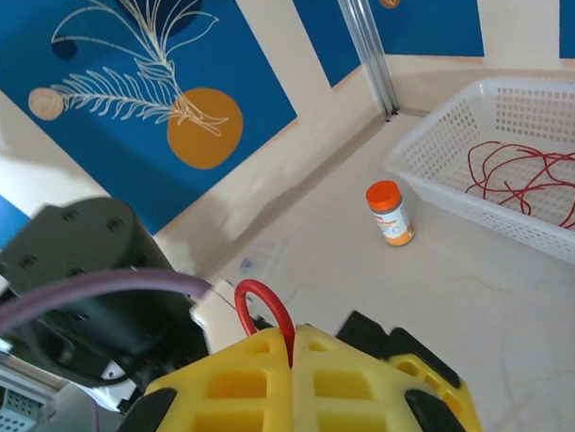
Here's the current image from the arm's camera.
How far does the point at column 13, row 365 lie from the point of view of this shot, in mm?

694 mm

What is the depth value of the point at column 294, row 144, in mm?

865 mm

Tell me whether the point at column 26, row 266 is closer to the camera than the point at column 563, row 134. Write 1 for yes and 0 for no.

1

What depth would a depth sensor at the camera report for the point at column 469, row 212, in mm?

543 mm

